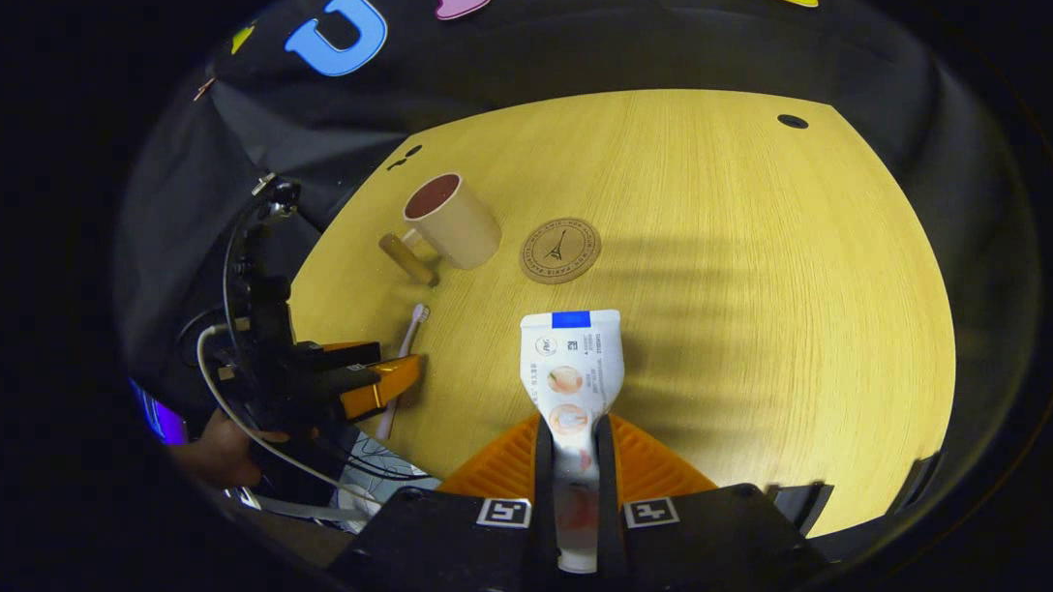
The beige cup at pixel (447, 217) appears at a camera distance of 30 centimeters.
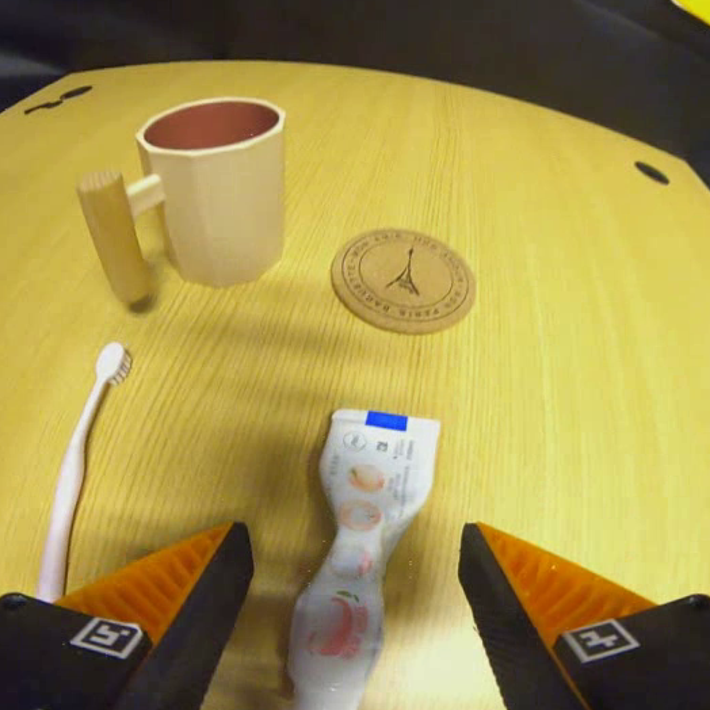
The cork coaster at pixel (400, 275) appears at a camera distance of 27 centimeters.
